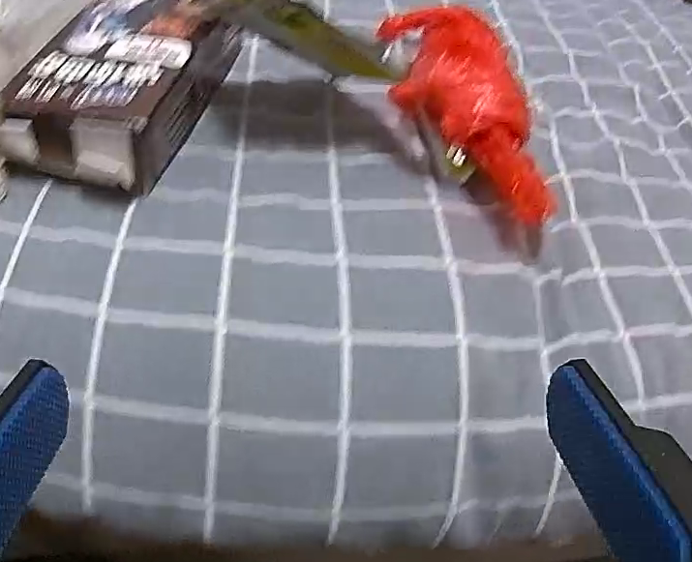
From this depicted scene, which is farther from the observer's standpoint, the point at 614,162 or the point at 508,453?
the point at 614,162

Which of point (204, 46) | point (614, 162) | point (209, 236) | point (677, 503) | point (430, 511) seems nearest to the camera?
point (677, 503)

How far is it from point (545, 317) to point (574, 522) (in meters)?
0.100

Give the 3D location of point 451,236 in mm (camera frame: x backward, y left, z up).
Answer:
(-280, -50, 21)

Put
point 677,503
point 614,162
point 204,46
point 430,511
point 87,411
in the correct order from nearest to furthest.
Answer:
point 677,503 → point 87,411 → point 430,511 → point 204,46 → point 614,162

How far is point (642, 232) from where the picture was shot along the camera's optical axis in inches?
12.37

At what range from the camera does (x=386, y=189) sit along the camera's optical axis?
29.7cm

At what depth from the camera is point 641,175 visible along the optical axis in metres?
0.348

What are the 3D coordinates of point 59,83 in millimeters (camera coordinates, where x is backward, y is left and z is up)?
(-258, 141, 94)

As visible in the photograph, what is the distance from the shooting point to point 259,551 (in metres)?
0.237

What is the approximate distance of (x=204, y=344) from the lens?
0.229 metres

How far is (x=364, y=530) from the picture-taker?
0.233 metres

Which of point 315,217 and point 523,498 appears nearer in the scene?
point 523,498

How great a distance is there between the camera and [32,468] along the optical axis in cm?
9.3

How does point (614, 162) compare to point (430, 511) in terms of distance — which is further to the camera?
point (614, 162)

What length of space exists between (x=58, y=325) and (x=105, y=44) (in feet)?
0.505

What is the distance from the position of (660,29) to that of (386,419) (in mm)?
502

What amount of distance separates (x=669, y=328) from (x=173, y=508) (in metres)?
0.246

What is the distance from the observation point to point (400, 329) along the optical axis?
0.246 metres

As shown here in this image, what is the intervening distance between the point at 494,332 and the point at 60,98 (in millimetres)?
228

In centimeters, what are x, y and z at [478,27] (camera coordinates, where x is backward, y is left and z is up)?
(-33.1, -8.2, 15.0)

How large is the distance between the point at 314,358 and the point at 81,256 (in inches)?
4.36

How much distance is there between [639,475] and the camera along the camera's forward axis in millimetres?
80
